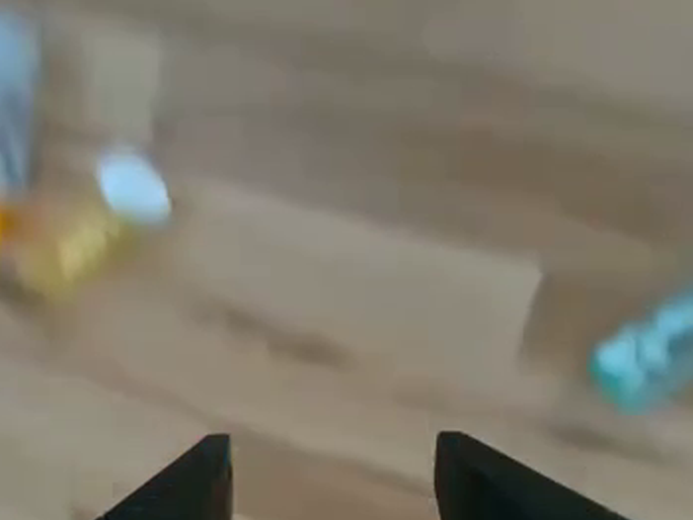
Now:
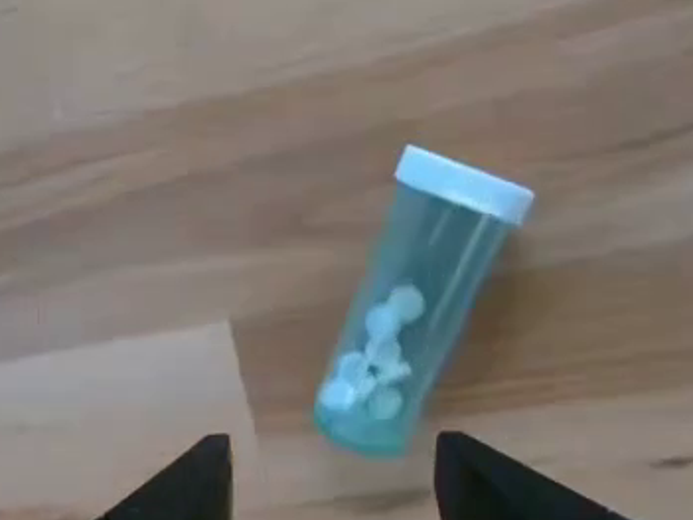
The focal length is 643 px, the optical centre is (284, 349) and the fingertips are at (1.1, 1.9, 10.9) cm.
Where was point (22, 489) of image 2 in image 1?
[301, 316]
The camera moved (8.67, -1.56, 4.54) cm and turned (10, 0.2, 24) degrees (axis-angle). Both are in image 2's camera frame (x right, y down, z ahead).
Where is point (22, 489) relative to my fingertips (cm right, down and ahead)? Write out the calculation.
Match in image 1: (301, 316)
Lens distortion: small
Without the rotation = (301, 316) rotated by (-10, -0.2, -24) degrees = (307, 422)
Parallax in x = 307 - 22 = 285 px
Pixels from centre = 307 - 284 = 23 px
Depth = (focal length * move right - pixels from centre * move ahead) / parallax = (643 * 8.67 - 23 * 4.54) / 285 = (5574.81 - 104.42) / 285 = 5470.39 / 285 = 19.2 cm
Right of the camera = (x - centre x) * depth / focal length = (22 - 284) * 19.2 / 643 = -7.8 cm
Down from the camera = (y - centre y) * depth / focal length = (489 - 349) * 19.2 / 643 = 4.2 cm
From the fingertips = (right, down, depth) - fingertips = (-7.8, 4.2, 19.2) - (1.1, 1.9, 10.9) = (-8.9, 2.3, 8.3) cm
Would closing now pinch that exact spot? no
